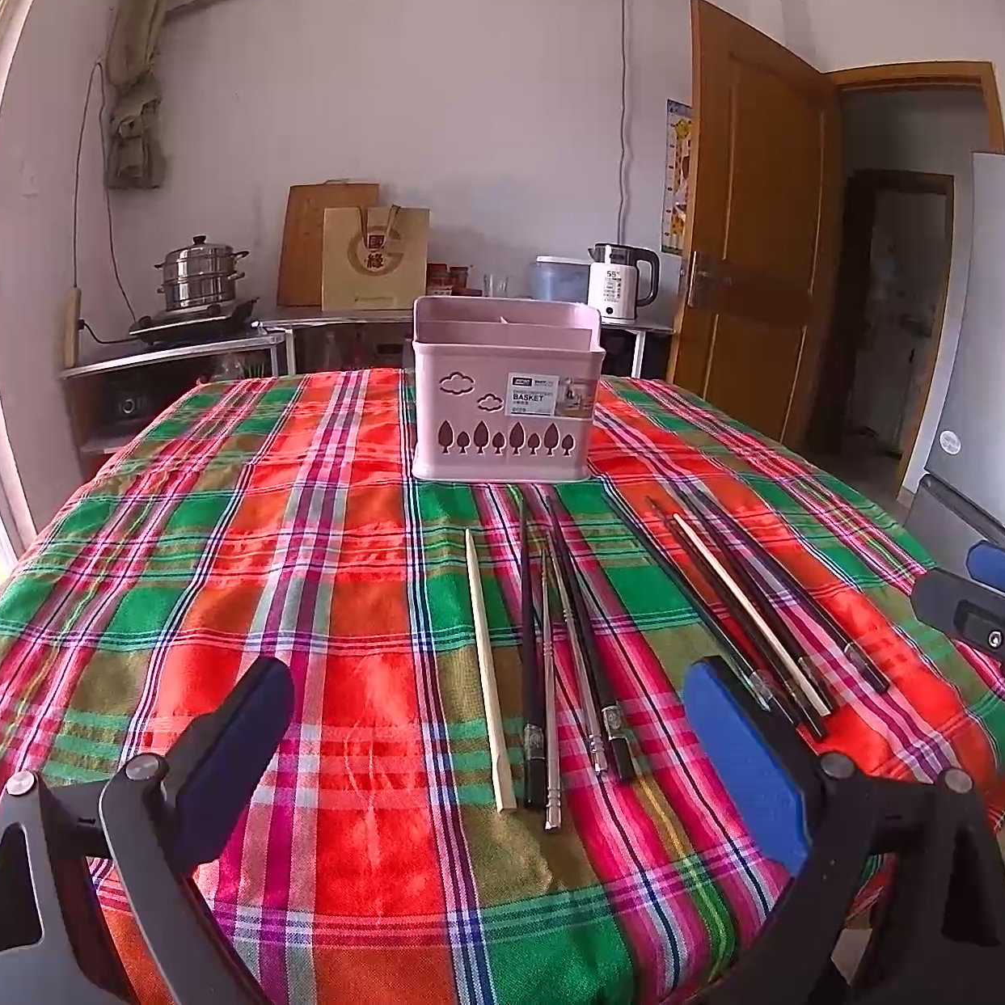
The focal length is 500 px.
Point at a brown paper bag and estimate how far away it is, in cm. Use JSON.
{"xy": [373, 251], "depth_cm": 126.2}
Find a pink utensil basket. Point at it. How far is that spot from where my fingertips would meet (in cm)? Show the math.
Where the fingertips would meet: pixel (490, 649), depth ≈ 13.1 cm
Pink utensil basket: pixel (508, 375), depth ≈ 36.1 cm
Forward = object depth - fingertip depth = 36.1 - 13.1 = 23.0 cm
Right of the fingertips ≈ 1.3 cm
Down from the fingertips ≈ -14.3 cm
Straight-line distance = √(forward² + right² + down²) = √(23.0² + 1.3² + (-14.3)²) = 27.1 cm
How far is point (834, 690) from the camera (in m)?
0.208
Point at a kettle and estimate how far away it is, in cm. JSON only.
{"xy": [616, 276], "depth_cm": 126.0}
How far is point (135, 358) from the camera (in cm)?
103.4
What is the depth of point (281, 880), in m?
0.123
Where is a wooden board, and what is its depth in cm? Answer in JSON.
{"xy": [301, 236], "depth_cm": 137.3}
